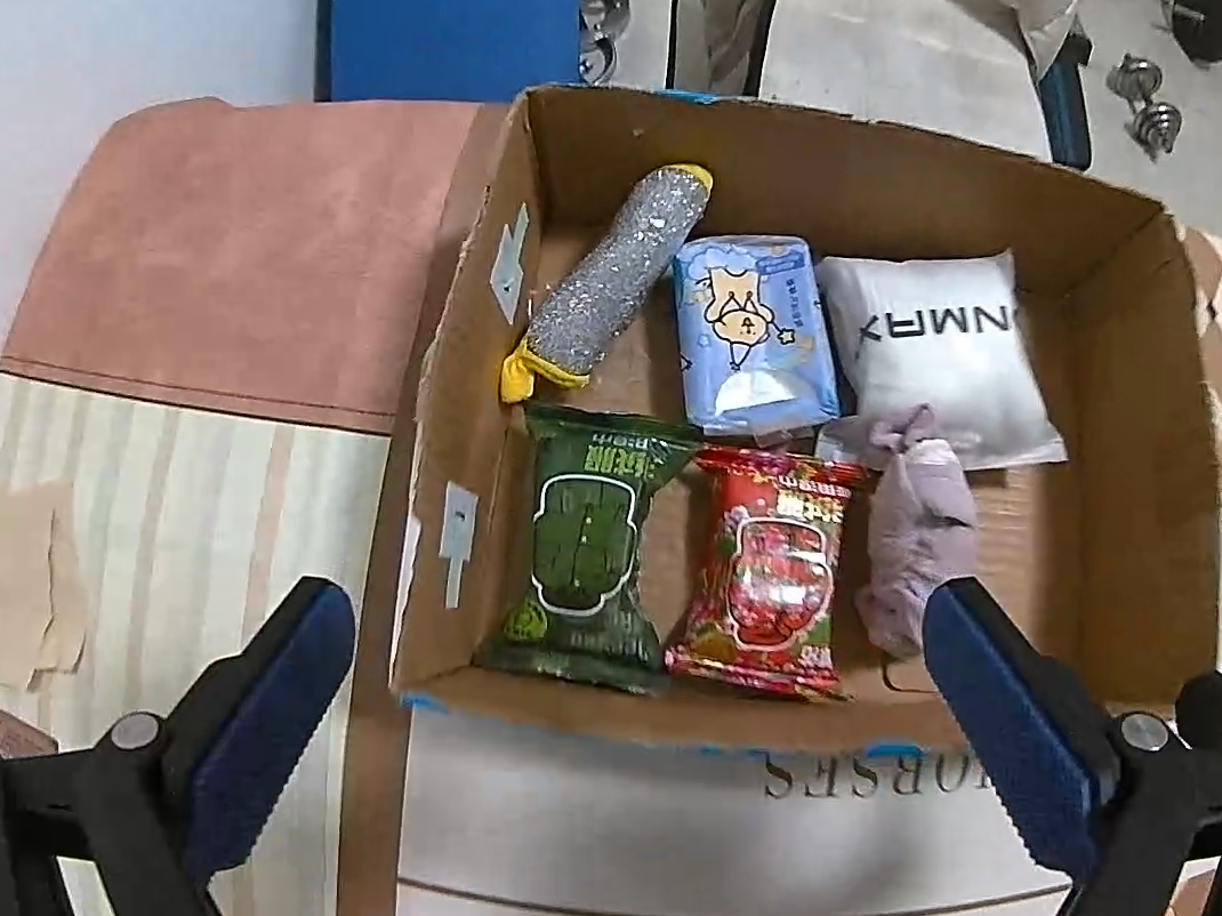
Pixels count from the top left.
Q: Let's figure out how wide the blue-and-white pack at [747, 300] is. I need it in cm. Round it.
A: 7cm
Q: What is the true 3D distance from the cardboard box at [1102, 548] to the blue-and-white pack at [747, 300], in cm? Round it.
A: 24cm
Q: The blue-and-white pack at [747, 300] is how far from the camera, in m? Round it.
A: 0.35m
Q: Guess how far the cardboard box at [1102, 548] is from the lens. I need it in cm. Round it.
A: 32cm
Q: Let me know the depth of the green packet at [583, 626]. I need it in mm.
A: 286mm
